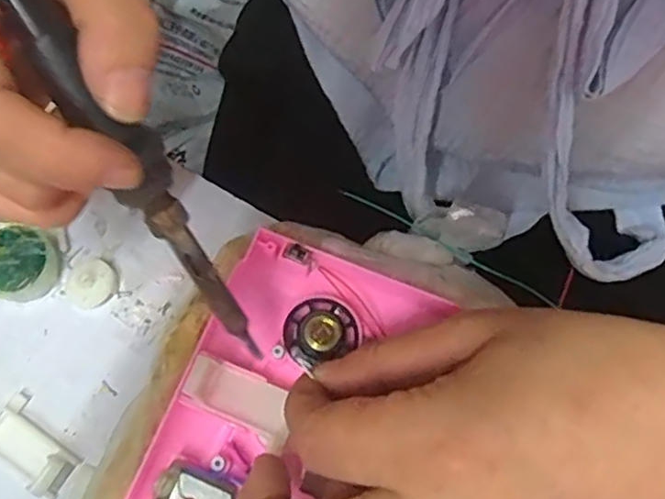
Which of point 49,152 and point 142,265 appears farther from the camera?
point 142,265

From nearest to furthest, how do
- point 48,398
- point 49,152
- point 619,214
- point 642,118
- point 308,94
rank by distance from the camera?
point 49,152, point 642,118, point 48,398, point 619,214, point 308,94

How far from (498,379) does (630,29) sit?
0.119 m

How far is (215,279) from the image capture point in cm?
19.7

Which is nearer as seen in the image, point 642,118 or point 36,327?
point 642,118

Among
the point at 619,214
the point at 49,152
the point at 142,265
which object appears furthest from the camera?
the point at 619,214

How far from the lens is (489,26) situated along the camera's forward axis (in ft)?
0.727

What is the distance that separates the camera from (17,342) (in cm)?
26.3

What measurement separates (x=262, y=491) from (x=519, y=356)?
0.280ft

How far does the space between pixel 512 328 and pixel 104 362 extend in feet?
0.568

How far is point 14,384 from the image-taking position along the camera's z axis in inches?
10.09

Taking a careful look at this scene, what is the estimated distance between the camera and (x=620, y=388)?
16.7 cm

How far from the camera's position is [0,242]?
0.263 meters

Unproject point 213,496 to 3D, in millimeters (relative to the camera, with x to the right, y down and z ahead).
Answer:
(-40, 82, 203)

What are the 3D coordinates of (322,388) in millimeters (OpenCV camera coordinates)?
(-4, 47, 209)

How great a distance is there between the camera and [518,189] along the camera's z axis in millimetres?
319

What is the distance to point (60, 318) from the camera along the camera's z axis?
0.268 m

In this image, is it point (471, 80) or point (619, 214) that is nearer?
point (471, 80)

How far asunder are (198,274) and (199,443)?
7.1 cm

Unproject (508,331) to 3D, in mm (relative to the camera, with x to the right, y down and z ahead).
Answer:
(49, 23, 184)

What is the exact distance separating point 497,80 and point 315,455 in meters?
0.152

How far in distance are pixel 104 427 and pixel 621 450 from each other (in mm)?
190

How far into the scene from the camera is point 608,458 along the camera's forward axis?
16.4 centimetres
